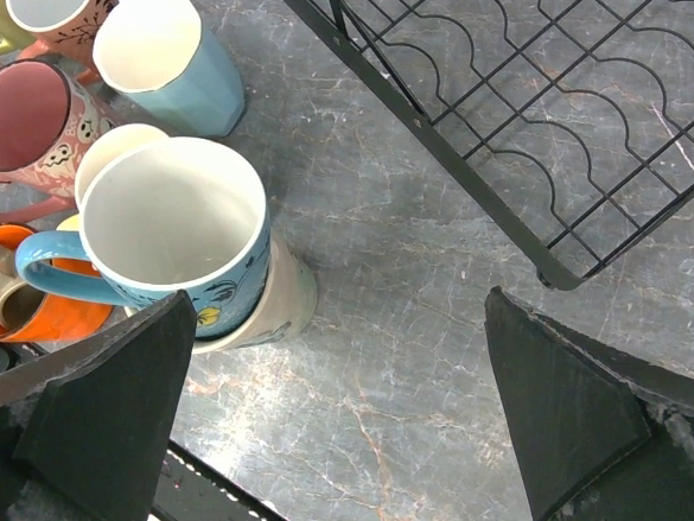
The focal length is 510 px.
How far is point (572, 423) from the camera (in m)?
0.093
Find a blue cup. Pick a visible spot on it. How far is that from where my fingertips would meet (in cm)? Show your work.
Where the fingertips would meet: pixel (338, 302), depth ≈ 15.0 cm
Blue cup: pixel (163, 59), depth ≈ 35.5 cm
Forward = object depth − fingertip depth = 35.5 − 15.0 = 20.5 cm
Right of the fingertips ≈ -12.4 cm
Down from the fingertips ≈ -14.5 cm
Distance = √(forward² + right² + down²) = √(20.5² + (-12.4)² + (-14.5)²) = 28.0 cm
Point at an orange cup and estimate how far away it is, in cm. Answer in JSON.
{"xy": [68, 319], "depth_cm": 39.5}
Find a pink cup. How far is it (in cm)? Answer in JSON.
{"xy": [37, 119], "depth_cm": 35.8}
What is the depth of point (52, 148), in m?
0.349
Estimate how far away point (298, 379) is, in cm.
40.1
